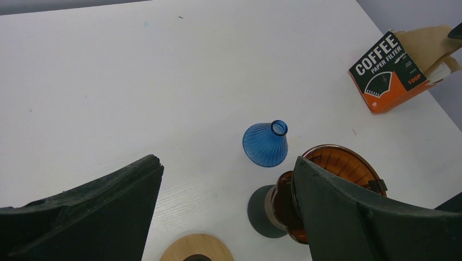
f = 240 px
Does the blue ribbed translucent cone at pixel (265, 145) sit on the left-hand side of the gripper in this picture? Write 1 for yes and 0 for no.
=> 0
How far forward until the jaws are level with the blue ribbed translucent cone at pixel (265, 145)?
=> Roughly 0.174 m.
